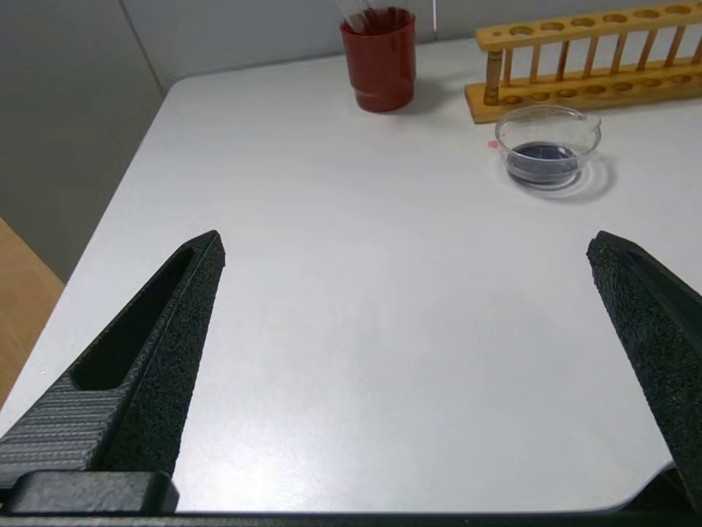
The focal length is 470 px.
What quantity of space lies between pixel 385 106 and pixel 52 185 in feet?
2.09

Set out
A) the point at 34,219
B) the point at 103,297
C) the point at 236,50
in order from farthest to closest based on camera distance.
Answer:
the point at 34,219 → the point at 236,50 → the point at 103,297

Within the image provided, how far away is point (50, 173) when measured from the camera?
0.82m

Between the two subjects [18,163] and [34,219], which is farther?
[34,219]

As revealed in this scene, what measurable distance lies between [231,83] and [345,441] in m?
0.54

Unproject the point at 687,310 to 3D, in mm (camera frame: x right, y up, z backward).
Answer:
(66, -9, -89)

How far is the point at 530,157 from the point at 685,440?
391 millimetres

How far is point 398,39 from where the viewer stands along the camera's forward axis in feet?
1.58

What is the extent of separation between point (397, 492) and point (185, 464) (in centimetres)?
13.1

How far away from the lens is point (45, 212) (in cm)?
88.4

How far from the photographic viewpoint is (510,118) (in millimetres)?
465

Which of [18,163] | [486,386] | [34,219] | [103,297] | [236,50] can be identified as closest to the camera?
[486,386]

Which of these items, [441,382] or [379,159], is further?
[379,159]

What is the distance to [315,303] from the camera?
36.3 cm

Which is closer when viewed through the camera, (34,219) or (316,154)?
(316,154)

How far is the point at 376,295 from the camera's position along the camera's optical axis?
35.9cm

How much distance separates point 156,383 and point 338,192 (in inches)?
14.87

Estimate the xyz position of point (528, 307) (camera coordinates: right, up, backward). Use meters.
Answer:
(0.126, -0.031, -0.330)

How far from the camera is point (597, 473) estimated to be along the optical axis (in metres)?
0.25

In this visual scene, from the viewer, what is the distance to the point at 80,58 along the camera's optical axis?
669mm

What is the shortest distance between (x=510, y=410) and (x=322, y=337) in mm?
135

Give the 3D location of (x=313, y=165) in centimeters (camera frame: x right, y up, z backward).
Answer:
(-3.8, 10.2, -48.9)

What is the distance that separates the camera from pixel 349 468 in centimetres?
27.4
